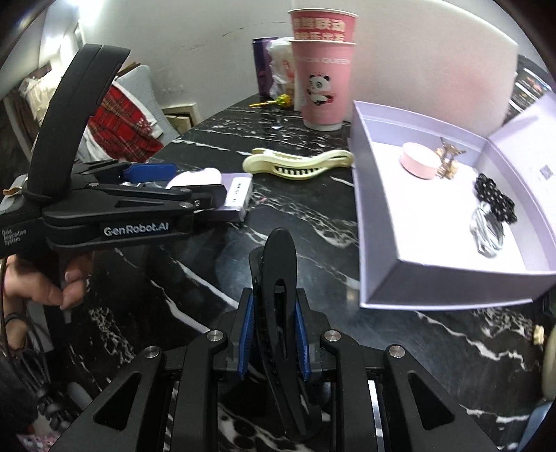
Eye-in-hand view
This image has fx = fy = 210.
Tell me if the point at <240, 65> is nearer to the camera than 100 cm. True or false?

True

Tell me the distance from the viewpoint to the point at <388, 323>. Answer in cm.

11.7 cm

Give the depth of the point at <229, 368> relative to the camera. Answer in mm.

65 mm

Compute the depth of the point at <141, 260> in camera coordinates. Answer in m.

0.164 m

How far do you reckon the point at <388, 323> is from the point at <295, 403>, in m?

0.076 m

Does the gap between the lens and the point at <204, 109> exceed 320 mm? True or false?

True

